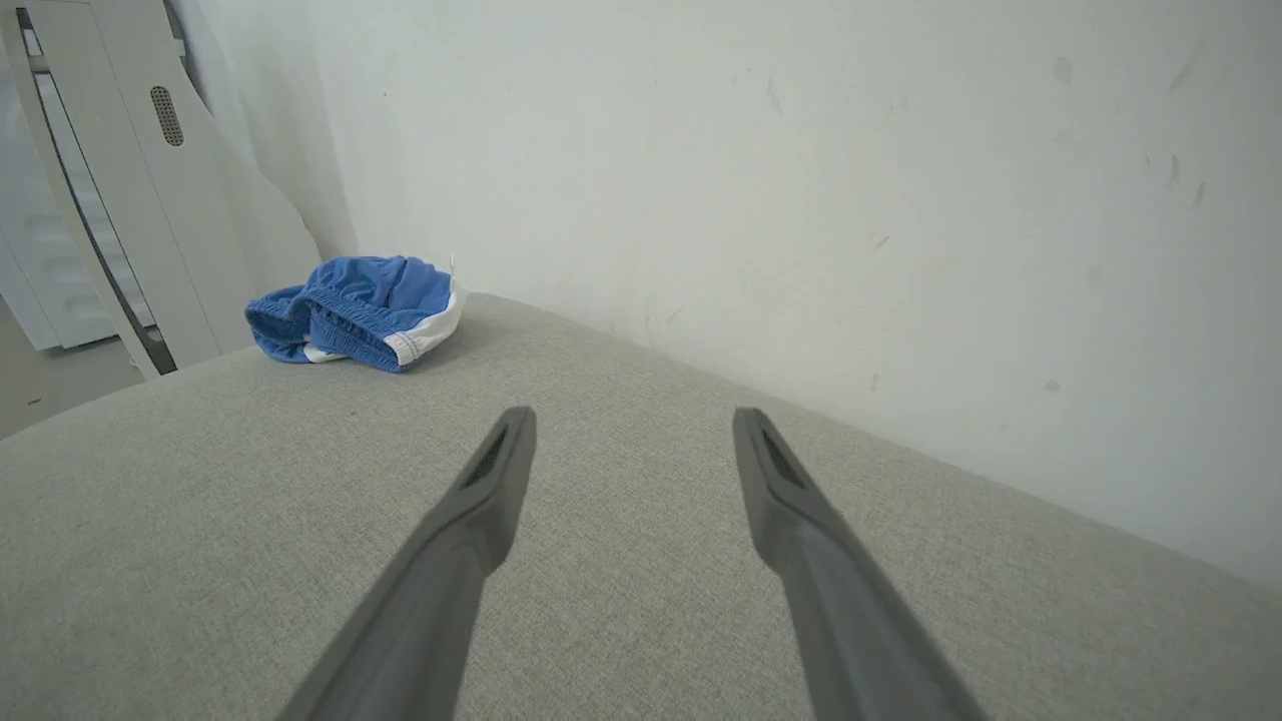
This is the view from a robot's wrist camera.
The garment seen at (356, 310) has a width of 9 cm.
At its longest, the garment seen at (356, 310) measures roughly 17 cm.
